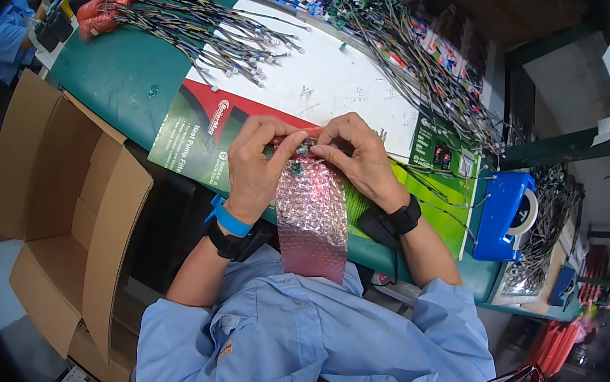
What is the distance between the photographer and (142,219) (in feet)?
1.719

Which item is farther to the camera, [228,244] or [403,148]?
[403,148]

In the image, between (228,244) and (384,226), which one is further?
(384,226)

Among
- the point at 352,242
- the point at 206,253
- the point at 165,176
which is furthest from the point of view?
the point at 165,176

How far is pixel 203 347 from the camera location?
0.640 ft

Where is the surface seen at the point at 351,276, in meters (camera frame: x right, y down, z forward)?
(0.100, 0.192, 0.490)

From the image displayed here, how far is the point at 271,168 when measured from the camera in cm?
27.0

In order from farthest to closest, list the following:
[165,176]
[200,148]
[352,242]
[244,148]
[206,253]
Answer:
[165,176] > [352,242] > [200,148] > [206,253] > [244,148]

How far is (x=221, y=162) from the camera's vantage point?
1.018ft

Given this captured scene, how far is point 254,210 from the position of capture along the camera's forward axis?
0.888 ft

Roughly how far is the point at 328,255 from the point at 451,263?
7.80 inches

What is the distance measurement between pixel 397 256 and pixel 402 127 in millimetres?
221

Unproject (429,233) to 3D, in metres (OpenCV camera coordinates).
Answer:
(0.178, 0.063, 0.299)

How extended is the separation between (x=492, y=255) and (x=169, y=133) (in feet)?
2.090

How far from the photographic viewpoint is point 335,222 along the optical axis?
1.087 feet

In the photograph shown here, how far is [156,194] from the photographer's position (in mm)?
530

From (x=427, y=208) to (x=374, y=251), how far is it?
4.97 inches

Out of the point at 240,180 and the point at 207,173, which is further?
the point at 207,173

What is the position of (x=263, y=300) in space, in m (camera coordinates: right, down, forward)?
(-0.056, 0.142, 0.275)

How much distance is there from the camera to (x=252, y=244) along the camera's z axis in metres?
0.320

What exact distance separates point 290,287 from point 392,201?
0.187 meters

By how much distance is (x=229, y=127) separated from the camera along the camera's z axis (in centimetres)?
31.5

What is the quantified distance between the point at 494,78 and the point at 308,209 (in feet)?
1.865
